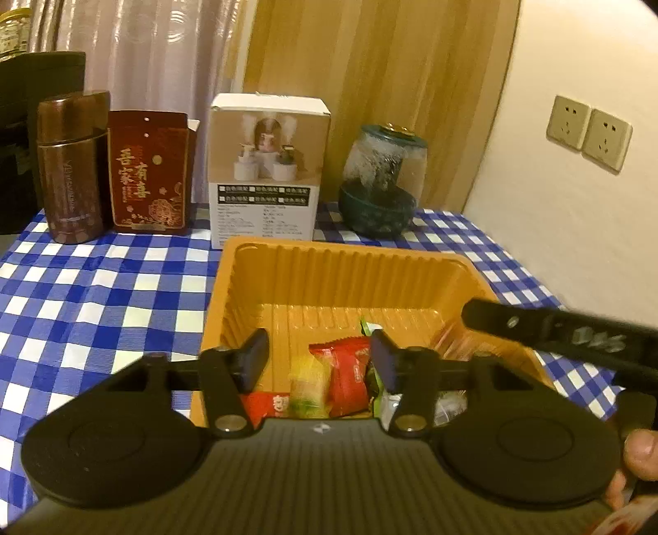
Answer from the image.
(1) Need depth of the surface at [535, 226] from the camera. No need to be exact. Don't use digits.
Solution: nineteen inches
(2) Estimate depth: the surface at [272, 387]. No need to be exact. Don't use digits.
Solution: nine inches
(3) Depth to the surface at [552, 331], please. No need to be exact. Don't use digits.
Solution: four inches
(4) Which has the larger distance to the camera, the surface at [223, 403] or the surface at [154, 201]?
Solution: the surface at [154, 201]
(5) From where this photo was taken, how far away is the surface at [529, 46]? No need to be exact. Don't use digits.
Solution: sixteen inches
(6) camera to the surface at [411, 243] distance pls
No need to be exact. Don't use digits.
Solution: nineteen inches
